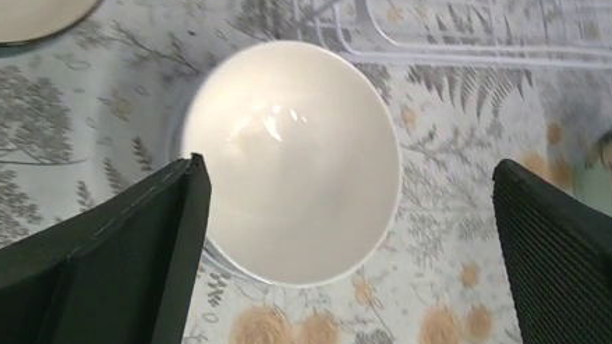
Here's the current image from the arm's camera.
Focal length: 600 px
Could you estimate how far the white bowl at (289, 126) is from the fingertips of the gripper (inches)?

7.8

